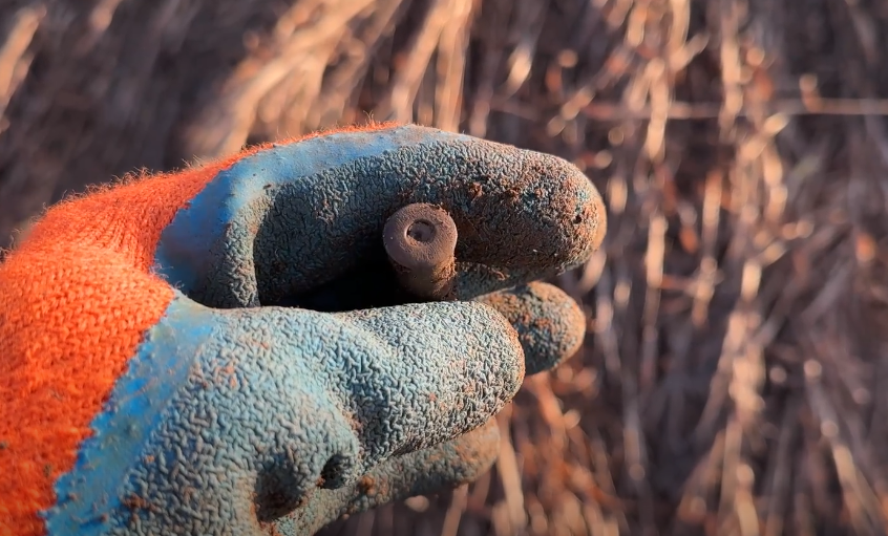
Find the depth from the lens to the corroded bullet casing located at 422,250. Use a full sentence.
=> The corroded bullet casing located at 422,250 appears at a camera distance of 12.5 cm.
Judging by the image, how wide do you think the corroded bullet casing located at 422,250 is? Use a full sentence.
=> Width-wise, the corroded bullet casing located at 422,250 comes in at 1.1 cm.
